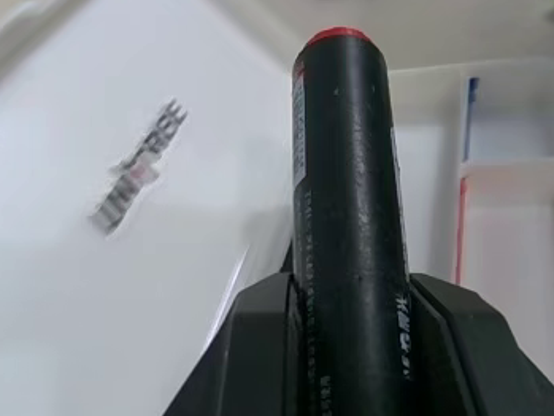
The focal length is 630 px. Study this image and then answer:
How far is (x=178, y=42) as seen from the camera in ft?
0.63

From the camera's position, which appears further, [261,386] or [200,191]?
[200,191]

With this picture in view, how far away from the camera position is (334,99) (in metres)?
0.12

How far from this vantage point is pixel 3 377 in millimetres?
117

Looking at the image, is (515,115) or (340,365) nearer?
(340,365)

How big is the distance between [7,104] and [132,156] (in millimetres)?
30

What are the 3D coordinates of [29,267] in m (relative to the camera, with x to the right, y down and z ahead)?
(-0.051, 0.013, 0.131)

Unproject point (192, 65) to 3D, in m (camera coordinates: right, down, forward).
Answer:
(-0.025, -0.042, 0.191)

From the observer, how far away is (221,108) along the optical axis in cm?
19.0

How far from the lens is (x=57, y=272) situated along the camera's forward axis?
5.26 inches

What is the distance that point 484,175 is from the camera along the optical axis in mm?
179

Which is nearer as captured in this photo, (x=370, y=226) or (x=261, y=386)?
(x=261, y=386)

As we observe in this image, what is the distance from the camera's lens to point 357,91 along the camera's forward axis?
0.12 m

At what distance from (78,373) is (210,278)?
0.04m

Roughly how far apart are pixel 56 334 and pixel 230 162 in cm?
7.3

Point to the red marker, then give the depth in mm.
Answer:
(343, 191), 103 mm

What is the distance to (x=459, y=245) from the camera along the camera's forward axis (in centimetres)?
17.0

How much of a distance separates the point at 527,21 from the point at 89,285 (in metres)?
0.21
